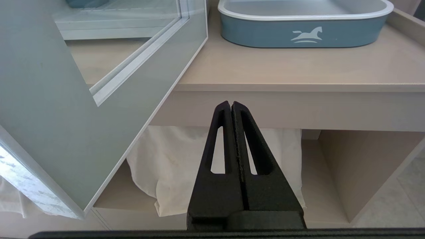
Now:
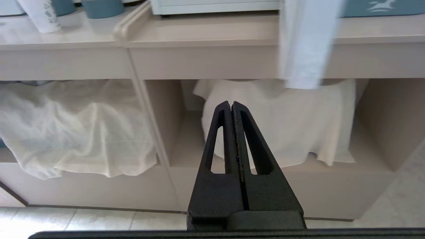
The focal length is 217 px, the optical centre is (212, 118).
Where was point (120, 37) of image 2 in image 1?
out of view
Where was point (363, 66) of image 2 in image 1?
[278, 117]
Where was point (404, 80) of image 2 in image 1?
hidden
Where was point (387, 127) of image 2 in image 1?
[344, 167]
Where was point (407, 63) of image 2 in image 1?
[334, 115]
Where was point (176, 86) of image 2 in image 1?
hidden
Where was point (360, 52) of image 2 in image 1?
[268, 102]
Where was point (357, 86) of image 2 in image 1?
hidden
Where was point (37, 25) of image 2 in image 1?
out of view
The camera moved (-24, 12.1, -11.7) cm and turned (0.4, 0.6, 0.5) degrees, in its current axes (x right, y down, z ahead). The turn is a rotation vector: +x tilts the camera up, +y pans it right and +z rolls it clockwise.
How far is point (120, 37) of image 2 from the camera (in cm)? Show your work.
Match in image 1: out of view, so can't triangulate
Depth ≈ 49.2 cm
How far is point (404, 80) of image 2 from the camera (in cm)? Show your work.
Match in image 1: hidden, so can't triangulate
Depth ≈ 71.8 cm
